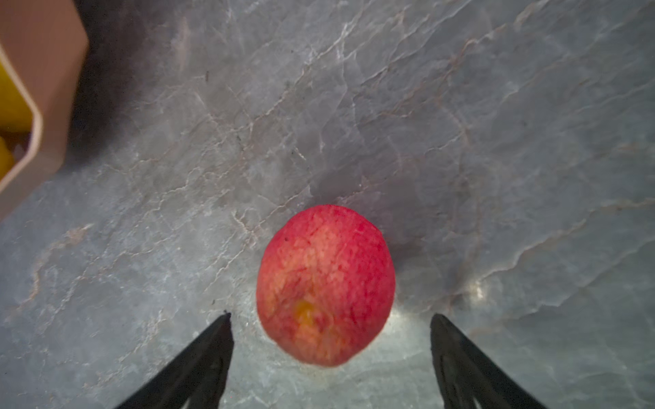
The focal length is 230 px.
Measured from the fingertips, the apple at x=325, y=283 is 3.4 cm away.
